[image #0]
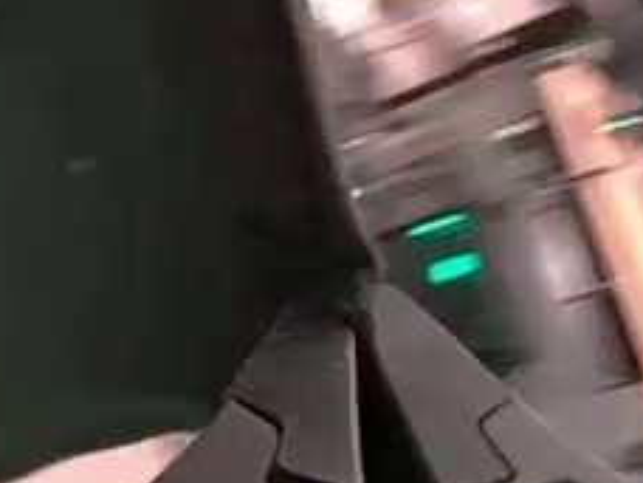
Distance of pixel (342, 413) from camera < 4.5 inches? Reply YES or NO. YES
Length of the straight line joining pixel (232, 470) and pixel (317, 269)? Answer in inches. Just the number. 2.3
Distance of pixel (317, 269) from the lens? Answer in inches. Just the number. 4.8
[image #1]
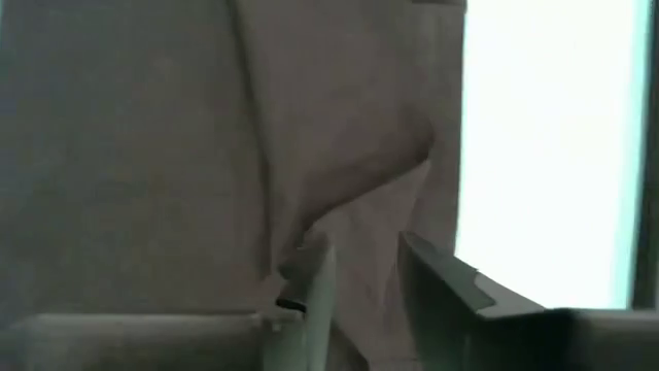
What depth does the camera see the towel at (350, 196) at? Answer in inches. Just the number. 7.8
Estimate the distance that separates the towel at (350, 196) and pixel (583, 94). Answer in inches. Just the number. 8.3
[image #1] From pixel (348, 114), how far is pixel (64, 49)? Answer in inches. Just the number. 5.7
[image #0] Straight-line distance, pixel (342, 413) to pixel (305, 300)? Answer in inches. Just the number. 1.1
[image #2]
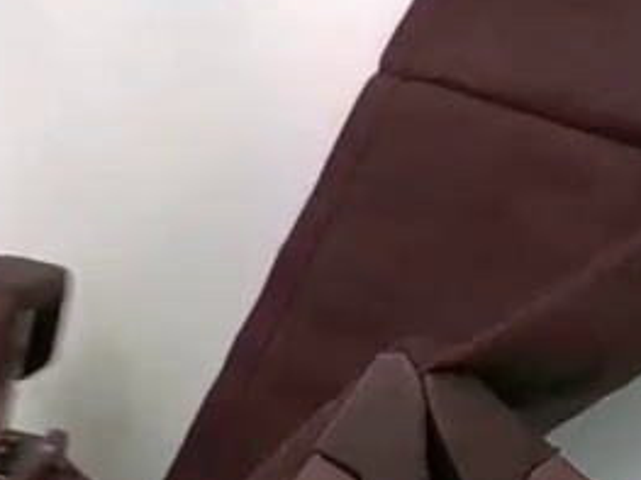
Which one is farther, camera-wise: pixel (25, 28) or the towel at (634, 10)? pixel (25, 28)
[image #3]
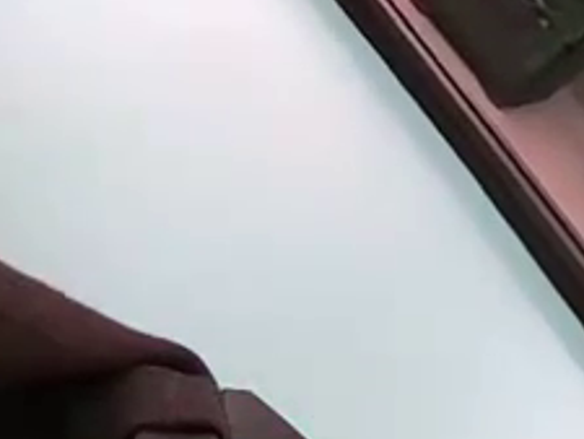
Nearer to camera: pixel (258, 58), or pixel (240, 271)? pixel (240, 271)
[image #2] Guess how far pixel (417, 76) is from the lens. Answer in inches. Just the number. 12.2
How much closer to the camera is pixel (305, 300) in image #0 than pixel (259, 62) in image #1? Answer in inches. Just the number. 3.4
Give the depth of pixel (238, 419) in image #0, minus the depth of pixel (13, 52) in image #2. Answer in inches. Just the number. -12.8
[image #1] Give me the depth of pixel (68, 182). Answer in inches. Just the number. 6.2
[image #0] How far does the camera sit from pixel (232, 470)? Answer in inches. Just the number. 2.5
